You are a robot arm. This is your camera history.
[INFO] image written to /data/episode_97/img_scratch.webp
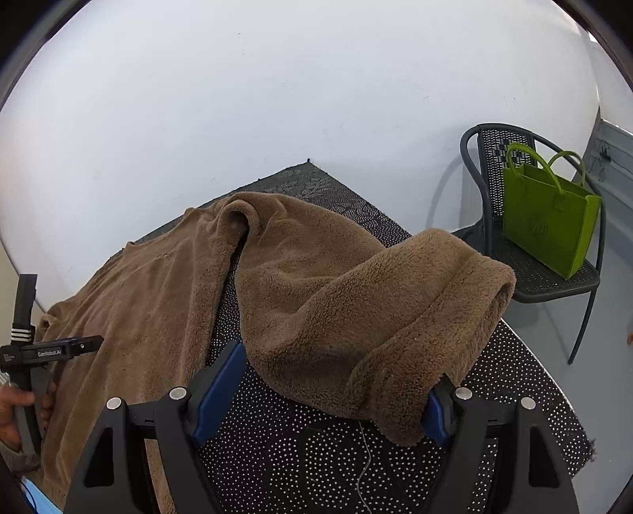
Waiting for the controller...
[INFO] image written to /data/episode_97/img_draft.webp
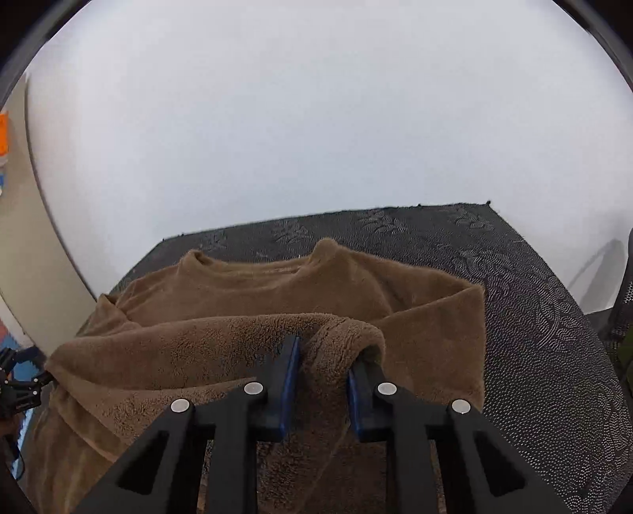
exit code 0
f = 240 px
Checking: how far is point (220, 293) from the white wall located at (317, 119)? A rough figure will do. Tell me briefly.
About 12 inches.
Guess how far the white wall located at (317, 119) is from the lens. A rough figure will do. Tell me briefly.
13 inches from the camera.
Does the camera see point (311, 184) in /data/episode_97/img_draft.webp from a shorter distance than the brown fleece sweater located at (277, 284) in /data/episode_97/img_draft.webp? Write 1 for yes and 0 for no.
0
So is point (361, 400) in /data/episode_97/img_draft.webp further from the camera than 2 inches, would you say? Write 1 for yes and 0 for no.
1
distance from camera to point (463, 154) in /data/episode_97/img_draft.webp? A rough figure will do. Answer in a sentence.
It's 13 inches away.
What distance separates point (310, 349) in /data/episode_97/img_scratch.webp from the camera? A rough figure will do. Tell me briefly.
Estimated at 5 inches.
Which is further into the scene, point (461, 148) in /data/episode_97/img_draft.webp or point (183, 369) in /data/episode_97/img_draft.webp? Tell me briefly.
Looks like point (461, 148) in /data/episode_97/img_draft.webp.
